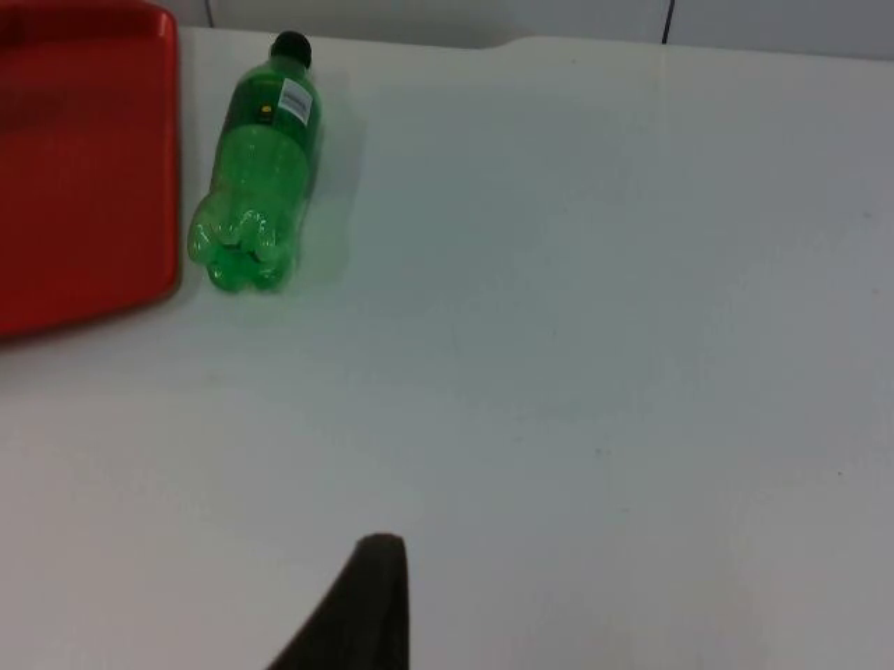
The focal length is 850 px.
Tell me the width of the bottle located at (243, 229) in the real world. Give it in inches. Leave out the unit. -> 2.3
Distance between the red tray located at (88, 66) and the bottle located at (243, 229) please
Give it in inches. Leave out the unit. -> 11.8
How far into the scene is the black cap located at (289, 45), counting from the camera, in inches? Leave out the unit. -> 24.8
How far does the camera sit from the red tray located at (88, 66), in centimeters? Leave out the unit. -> 68.2
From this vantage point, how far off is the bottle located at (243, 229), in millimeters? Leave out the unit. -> 491
